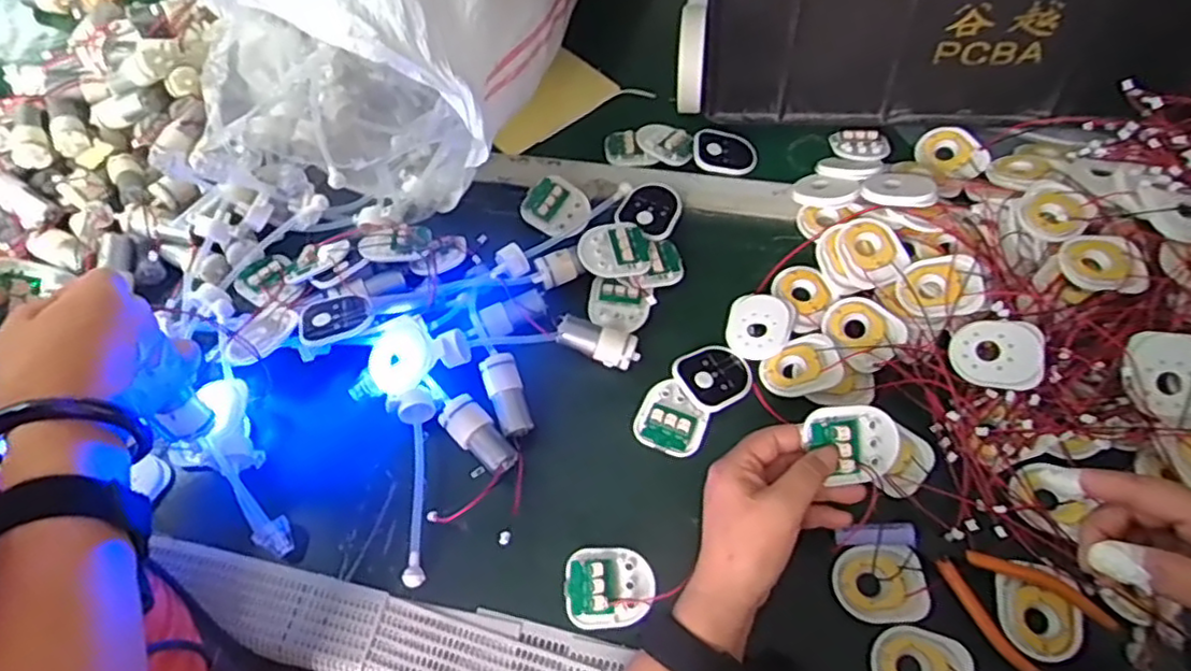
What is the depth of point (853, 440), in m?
0.429
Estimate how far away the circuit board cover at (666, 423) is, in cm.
52.0
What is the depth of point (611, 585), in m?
0.462
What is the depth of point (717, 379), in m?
0.526
